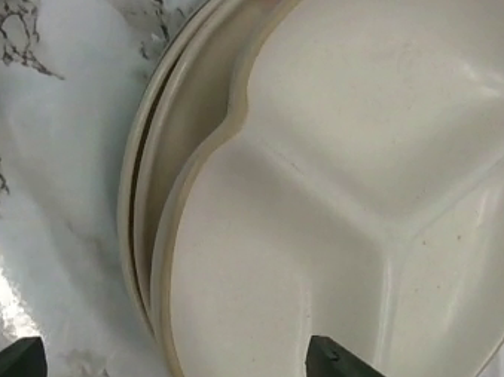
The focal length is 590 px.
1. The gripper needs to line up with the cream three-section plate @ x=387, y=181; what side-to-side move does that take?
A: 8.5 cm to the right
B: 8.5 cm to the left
A
